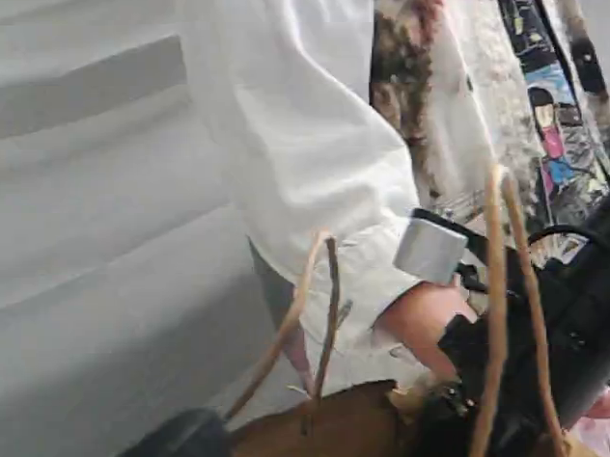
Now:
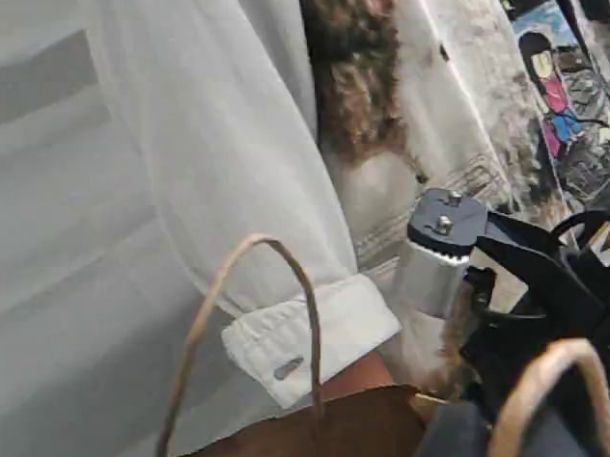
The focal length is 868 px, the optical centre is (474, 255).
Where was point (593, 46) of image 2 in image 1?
[585, 112]
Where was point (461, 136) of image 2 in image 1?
[474, 160]
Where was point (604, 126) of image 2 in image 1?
[593, 178]
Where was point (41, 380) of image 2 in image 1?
[25, 380]
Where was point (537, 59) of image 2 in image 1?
[540, 110]
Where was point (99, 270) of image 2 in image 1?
[97, 282]
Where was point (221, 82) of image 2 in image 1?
[266, 86]
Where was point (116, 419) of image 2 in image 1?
[91, 430]
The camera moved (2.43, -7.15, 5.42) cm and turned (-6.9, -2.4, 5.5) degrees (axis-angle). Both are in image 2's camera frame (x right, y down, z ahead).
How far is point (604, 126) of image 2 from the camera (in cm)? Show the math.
Same point in image 1: (593, 178)
Lens distortion: small
Without the rotation = (593, 178) rotated by (6.9, 2.4, -5.5) degrees = (620, 57)
Shift in y = 57 - 126 = -69 px
Pixels from centre = 57 - 255 = -198 px
Depth = (focal length * move down - pixels from centre * move ahead) / shift = (868 * (-7.15) - (-198) * 5.42) / (-69) = (-6206.2 - (-1073.16)) / (-69) = -5133.04 / (-69) = 74.4 cm
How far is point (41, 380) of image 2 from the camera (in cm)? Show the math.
Same point in image 1: (25, 380)
Lens distortion: small
Without the rotation = (25, 380) rotated by (6.9, 2.4, -5.5) degrees = (84, 313)
Shift in y = 313 - 380 = -67 px
Pixels from centre = 313 - 255 = 58 px
Depth = (focal length * move down - pixels from centre * move ahead) / shift = (868 * (-7.15) - 58 * 5.42) / (-67) = (-6206.2 - 314.36) / (-67) = -6520.56 / (-67) = 97.3 cm
